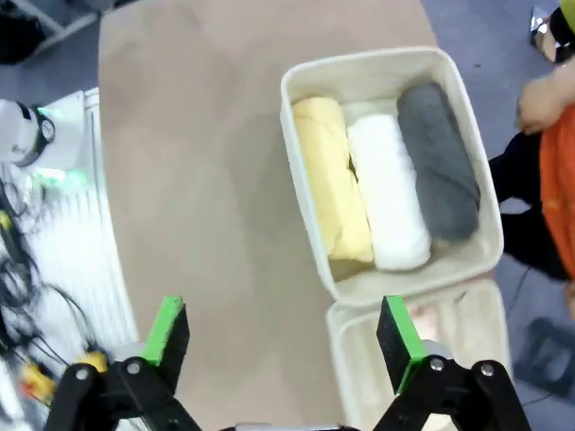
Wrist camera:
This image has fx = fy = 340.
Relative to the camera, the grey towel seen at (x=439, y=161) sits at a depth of 15.0 inches.
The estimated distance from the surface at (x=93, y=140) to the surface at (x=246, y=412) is 25.1 inches.
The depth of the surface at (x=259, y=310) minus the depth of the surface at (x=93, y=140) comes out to -6.6 inches.
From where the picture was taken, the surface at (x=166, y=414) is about 2.9 inches away.
